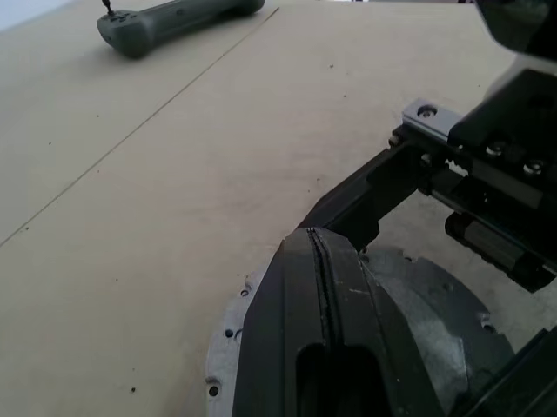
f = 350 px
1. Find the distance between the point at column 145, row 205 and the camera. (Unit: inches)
Maybe 8.0 inches.
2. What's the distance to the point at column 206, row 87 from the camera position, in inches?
That's 11.9 inches.
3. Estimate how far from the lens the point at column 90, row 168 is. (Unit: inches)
Close to 9.1 inches.
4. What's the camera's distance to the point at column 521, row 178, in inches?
Maybe 3.6 inches.
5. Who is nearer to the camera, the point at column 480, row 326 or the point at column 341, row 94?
The point at column 480, row 326 is nearer the lens.
